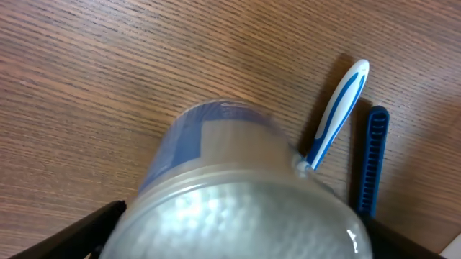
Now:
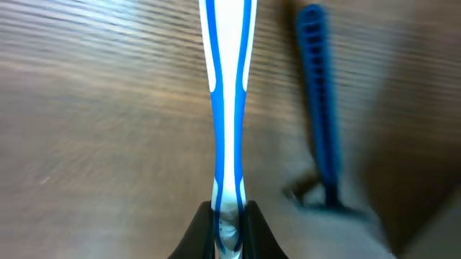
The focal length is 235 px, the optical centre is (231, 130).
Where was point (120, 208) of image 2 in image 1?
hidden
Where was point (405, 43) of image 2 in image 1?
[428, 136]
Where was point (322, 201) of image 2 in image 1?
hidden
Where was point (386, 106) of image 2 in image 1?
[408, 176]
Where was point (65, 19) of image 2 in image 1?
[203, 88]
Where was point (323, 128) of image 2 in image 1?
[365, 188]
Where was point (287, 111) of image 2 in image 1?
[340, 171]
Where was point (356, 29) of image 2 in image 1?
[399, 123]
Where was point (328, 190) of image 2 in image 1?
hidden
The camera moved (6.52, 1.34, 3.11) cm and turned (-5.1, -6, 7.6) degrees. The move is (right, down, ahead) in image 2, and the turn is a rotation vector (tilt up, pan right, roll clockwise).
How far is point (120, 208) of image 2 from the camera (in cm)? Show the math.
In image 1: hidden, so can't triangulate
Estimated depth ≈ 14.8 cm
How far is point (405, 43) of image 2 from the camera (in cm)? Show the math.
In image 1: (428, 136)
Lens distortion: small
Corrected for the turn = (428, 136) rotated by (5.1, 6, -7.6) degrees = (473, 84)
Disparity in x = 473 − 405 = 68 px
Pixels from centre = 473 − 231 = 242 px
Depth = (focal length × move right − pixels from centre × move ahead) / disparity = (235 × 6.52 − 242 × 3.11) / 68 = (1532.2 − 752.62) / 68 = 779.58 / 68 = 11.5 cm
